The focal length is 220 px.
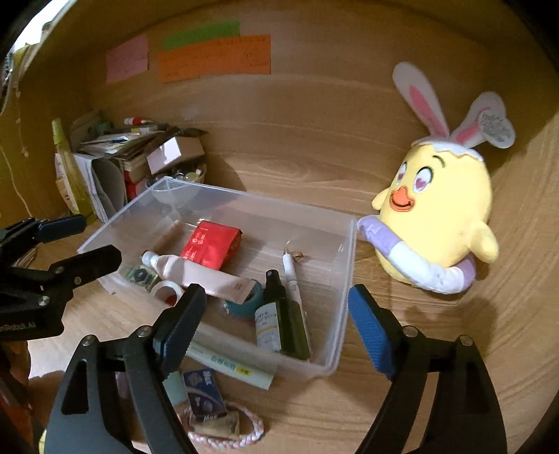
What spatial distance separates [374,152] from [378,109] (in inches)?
2.57

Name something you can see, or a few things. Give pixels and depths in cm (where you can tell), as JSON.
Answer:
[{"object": "braided band", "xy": [258, 428]}, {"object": "yellow chick plush", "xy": [436, 217], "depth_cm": 16.2}, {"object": "pink tube", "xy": [198, 275], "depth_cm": 21.0}, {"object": "white pen", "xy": [291, 275], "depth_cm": 23.4}, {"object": "clear plastic bin", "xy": [344, 279]}, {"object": "pale tube", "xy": [230, 365], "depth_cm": 15.3}]

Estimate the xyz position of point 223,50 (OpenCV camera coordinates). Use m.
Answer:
(-0.078, -0.270, 0.230)

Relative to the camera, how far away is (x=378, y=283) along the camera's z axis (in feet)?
0.79

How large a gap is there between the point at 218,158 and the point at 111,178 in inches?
7.51

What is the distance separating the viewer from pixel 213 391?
13.4cm

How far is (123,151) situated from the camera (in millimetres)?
253

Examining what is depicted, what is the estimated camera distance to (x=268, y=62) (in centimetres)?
23.4

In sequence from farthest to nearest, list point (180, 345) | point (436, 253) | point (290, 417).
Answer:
point (436, 253) > point (290, 417) > point (180, 345)

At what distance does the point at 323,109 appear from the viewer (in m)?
0.26

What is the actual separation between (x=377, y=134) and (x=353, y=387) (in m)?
0.31

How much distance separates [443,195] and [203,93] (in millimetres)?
357

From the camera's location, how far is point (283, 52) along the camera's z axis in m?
0.22

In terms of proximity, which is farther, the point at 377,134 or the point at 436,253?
the point at 377,134

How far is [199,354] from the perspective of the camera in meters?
0.16

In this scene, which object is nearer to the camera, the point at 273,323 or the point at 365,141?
the point at 273,323

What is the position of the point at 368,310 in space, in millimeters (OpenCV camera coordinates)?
(41, 35, 86)

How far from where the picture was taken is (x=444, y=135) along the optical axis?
18.0 cm
